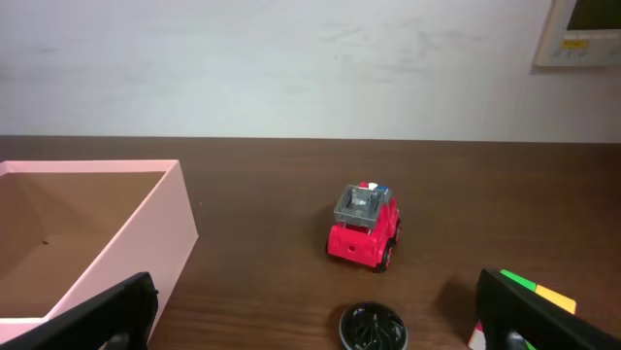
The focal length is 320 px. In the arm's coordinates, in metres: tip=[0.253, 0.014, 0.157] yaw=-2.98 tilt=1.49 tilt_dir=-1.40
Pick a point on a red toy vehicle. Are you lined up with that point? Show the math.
Red toy vehicle: pixel (365, 232)
Going straight down, the gripper lands: below the image
Offset right in the image: about 0.052 m
Offset up in the image: about 0.168 m
Image right, in the arm's axes = (cos(yaw), sin(yaw)) = (cos(-2.98), sin(-2.98)) = (-0.987, -0.161)
Image up, in the arm's axes = (-sin(yaw), cos(yaw)) = (0.161, -0.987)
Move = offset right * image right + offset up * image up = 0.052 * (-0.987, -0.161) + 0.168 * (0.161, -0.987) = (-0.024, -0.174) m
Goal = tip + move = (0.253, 0.014) + (-0.024, -0.174) = (0.229, -0.160) m
Distance to move = sqrt((-0.024)^2 + (-0.174)^2) = 0.176 m
Lined up (within 0.02 m)? 0.176 >= 0.02, so no
